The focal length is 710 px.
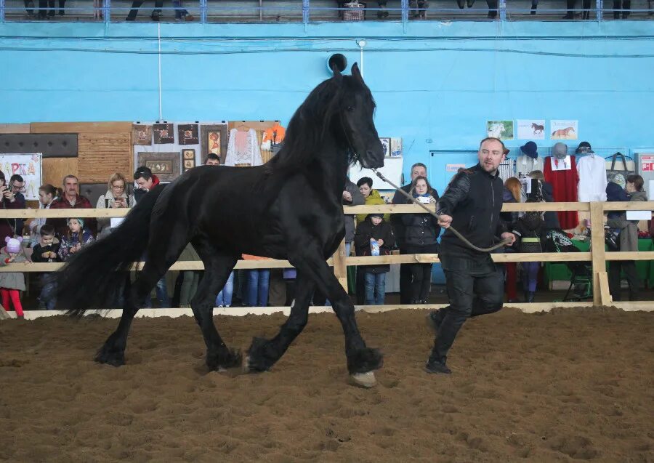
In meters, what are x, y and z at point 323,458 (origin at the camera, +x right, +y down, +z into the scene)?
(-0.02, 1.07, 3.37)

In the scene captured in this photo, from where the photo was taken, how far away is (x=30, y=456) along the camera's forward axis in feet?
11.2

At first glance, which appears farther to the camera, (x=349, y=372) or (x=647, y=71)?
(x=647, y=71)

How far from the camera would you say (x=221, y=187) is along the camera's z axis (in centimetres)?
557

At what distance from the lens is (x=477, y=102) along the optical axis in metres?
12.7

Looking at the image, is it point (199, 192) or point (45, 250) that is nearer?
point (199, 192)

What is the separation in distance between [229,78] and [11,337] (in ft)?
22.5

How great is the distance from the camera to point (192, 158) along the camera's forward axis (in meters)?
11.9

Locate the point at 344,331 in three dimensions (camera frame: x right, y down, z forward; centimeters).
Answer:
(12, 67, 481)

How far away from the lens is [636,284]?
927 cm

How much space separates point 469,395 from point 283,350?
1407 mm

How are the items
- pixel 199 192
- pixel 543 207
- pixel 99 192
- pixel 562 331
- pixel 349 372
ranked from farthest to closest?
1. pixel 99 192
2. pixel 543 207
3. pixel 562 331
4. pixel 199 192
5. pixel 349 372

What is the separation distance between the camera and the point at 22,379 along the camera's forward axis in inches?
198

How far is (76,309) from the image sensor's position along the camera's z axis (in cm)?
601

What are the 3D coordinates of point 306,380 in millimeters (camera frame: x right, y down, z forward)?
(-144, 1037, 4969)

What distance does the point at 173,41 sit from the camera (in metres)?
12.3

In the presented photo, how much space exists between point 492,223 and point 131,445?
3003mm

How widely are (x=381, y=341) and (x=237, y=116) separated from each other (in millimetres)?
6810

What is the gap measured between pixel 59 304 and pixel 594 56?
10604 mm

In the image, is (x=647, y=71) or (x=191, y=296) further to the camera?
(x=647, y=71)

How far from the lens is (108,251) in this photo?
19.7 ft

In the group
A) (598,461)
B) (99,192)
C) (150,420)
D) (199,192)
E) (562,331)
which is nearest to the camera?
(598,461)

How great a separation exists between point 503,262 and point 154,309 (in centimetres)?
412
